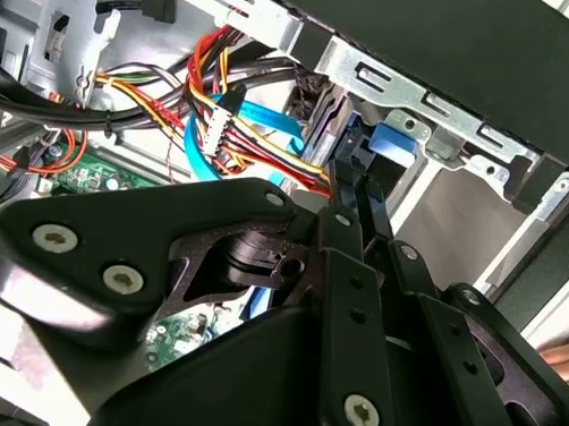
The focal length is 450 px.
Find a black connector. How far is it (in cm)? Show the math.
Position in the image: (159, 9)
Edges: (141, 8), (175, 11)
Size in the image = √((175 - 141)² + (11 - 8)²) = 34 px
Real size ≈ 2.0 cm
Depth = focal length · real size / size in the image = 450 · 2.0 / 34 = 26.5 cm
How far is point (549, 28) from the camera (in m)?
0.130
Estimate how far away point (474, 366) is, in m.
0.087
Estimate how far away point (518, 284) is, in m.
0.170
